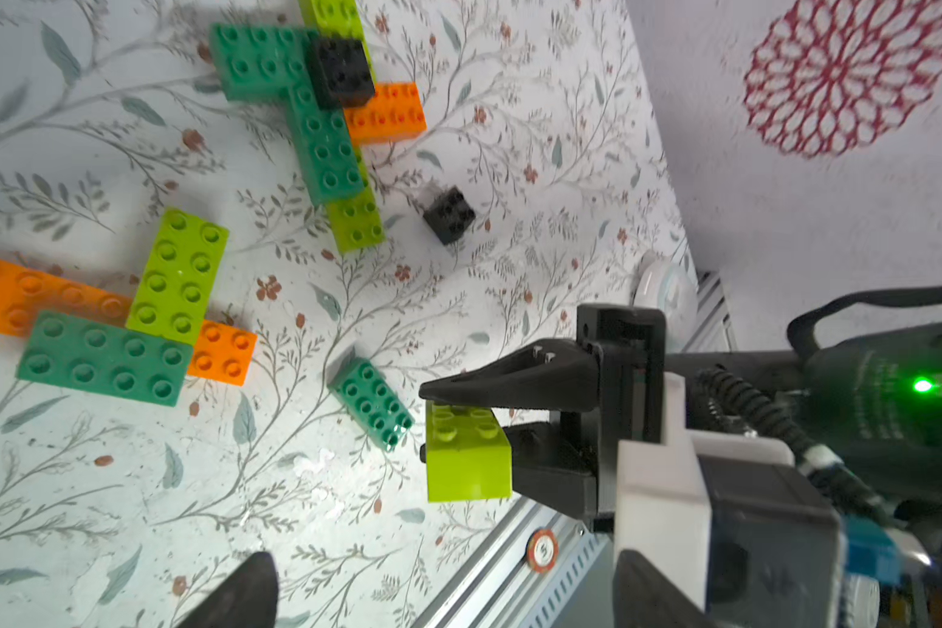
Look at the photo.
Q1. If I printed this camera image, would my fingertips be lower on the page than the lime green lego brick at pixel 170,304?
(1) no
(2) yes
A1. 2

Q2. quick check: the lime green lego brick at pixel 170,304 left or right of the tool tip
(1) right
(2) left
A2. 2

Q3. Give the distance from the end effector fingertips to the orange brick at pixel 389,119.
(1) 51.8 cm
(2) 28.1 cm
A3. 2

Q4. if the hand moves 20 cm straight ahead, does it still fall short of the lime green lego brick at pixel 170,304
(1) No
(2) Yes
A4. 1

